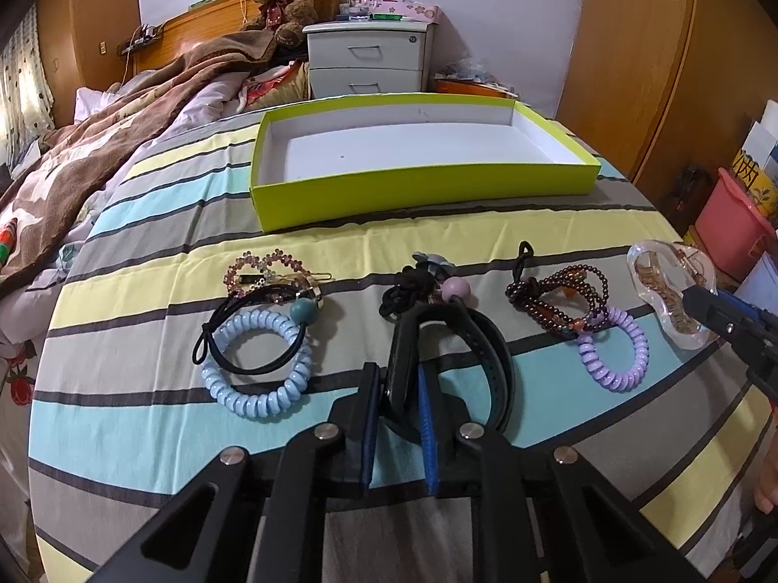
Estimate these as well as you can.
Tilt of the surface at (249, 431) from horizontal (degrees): 0
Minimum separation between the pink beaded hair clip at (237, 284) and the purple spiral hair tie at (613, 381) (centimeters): 13.2
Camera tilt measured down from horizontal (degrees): 53
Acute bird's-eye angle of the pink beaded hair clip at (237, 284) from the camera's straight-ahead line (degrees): 85
